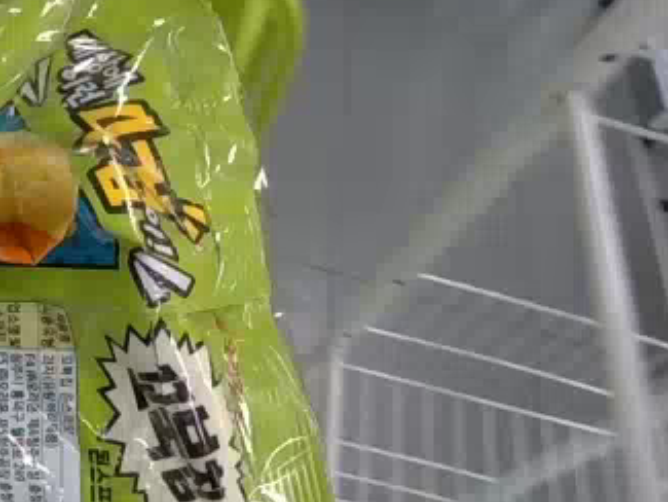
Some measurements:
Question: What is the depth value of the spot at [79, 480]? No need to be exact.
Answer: About 8 inches

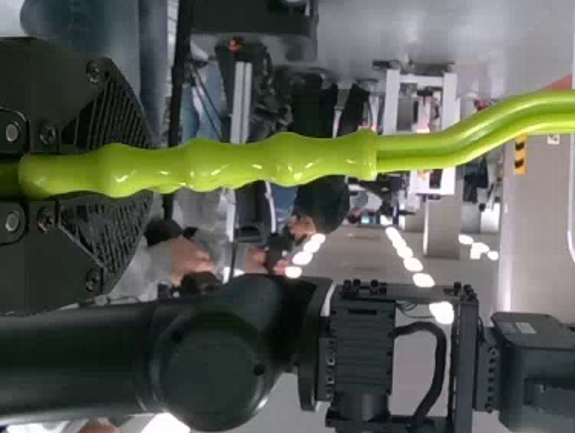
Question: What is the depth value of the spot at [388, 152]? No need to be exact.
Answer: About 7 inches

